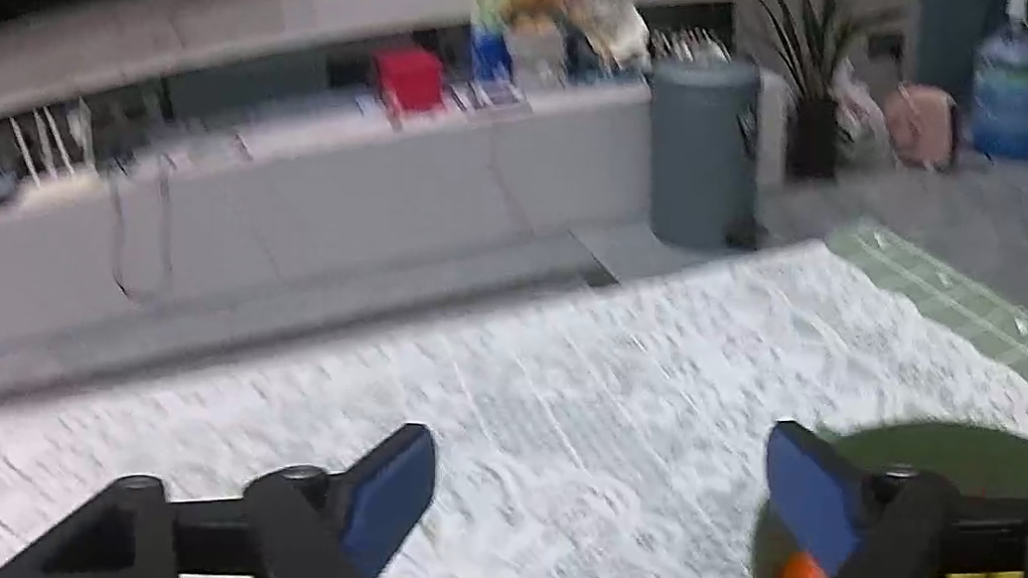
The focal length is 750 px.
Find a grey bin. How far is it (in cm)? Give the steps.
Position in the image: (705, 105)
Endpoints: (706, 62), (706, 249)
Apparent size = 249 − 62 = 187 px
True size ≈ 42.1 cm
Distance from the camera = focal length × true size ÷ apparent size = 750 × 42.1 ÷ 187 = 168.9 cm
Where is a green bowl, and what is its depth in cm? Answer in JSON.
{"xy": [996, 464], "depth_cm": 34.8}
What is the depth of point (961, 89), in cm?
244.4
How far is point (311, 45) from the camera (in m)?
1.666
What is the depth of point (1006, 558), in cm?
8.2
